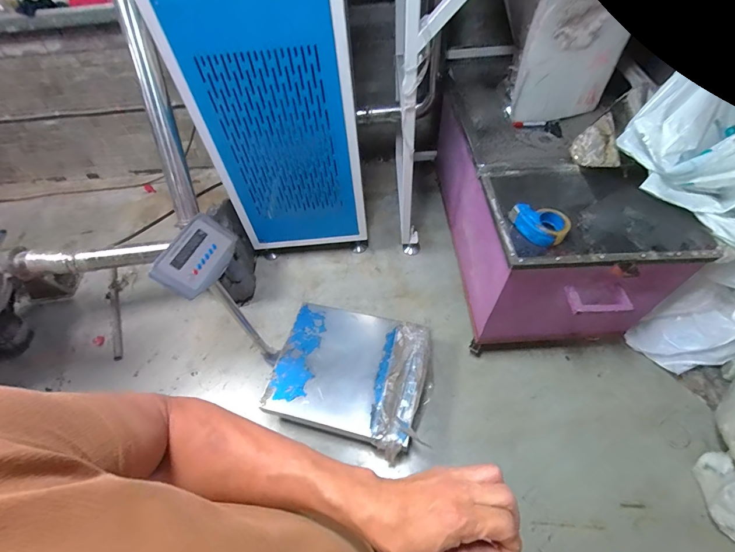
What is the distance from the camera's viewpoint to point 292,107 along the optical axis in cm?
137.2

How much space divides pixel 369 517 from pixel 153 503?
20.7 centimetres

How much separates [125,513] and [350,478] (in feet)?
0.729

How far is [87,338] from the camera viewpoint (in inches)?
72.19

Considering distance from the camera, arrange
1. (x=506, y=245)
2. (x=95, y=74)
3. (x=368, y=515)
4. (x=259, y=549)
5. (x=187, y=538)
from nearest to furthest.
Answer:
(x=187, y=538), (x=259, y=549), (x=368, y=515), (x=506, y=245), (x=95, y=74)

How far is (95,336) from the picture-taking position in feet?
6.044

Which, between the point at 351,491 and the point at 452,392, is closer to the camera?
the point at 351,491

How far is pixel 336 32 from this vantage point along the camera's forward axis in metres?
1.184

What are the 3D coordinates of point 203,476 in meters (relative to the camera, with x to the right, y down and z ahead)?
(-0.161, 0.197, 0.351)

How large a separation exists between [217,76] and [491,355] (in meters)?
1.567

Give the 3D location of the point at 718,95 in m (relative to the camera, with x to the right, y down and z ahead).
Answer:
(1.053, -0.539, 1.074)

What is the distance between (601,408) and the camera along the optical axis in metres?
1.427

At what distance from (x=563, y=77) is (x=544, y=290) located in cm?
82.9

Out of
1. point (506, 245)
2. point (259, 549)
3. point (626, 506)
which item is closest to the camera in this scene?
point (259, 549)

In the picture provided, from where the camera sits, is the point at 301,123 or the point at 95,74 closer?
the point at 301,123

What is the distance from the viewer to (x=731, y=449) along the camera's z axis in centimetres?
121.3

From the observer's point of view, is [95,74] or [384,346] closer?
[384,346]

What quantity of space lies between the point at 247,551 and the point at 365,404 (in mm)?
1212

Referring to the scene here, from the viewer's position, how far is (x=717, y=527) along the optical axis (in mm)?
1179

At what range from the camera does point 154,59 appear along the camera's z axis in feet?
4.678

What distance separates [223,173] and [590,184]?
5.014 feet

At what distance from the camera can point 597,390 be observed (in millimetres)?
1480

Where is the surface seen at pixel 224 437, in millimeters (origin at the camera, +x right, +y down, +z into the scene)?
(-148, 167, 369)
